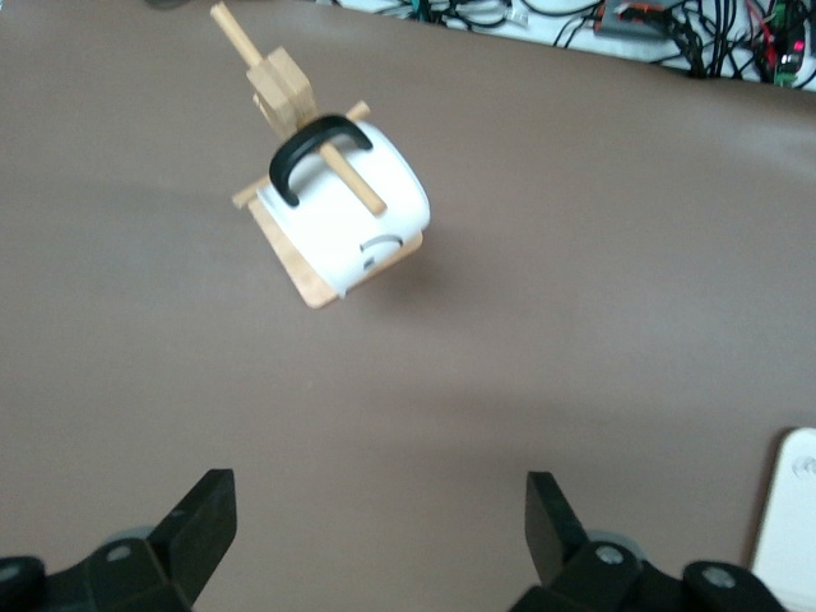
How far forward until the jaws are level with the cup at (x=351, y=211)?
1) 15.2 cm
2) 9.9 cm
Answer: 1)
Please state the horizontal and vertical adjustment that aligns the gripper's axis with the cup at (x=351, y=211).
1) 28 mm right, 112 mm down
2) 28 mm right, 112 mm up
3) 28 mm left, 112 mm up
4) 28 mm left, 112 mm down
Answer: 3)
